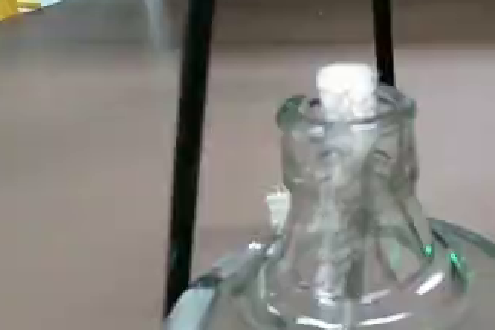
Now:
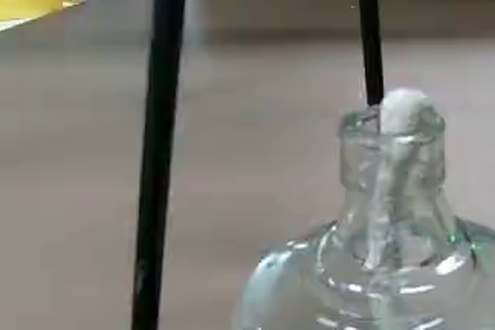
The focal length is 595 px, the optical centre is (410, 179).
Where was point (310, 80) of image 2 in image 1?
[272, 89]
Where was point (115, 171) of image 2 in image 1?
[54, 189]
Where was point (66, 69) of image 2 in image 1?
[14, 78]
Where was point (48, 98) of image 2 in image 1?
out of view
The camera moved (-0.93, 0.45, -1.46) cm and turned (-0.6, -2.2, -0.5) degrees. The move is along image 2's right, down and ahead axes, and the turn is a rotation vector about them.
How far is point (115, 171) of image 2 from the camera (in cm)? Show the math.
In image 1: (54, 189)
Lens distortion: small
Without the rotation = (54, 189) rotated by (0.6, 2.2, 0.5) degrees = (84, 180)
Parallax in x = 84 - 115 = -31 px
Pixels from centre = 84 - 410 = -326 px
Depth = (focal length * move right - pixels from centre * move ahead) / parallax = (595 * (-0.93) - (-326) * (-1.46)) / (-31) = (-553.35 - 475.96) / (-31) = -1029.31 / (-31) = 33.2 cm
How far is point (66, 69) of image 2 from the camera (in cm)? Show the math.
In image 1: (14, 78)
Lens distortion: too large to triangulate
Depth: about 53.4 cm
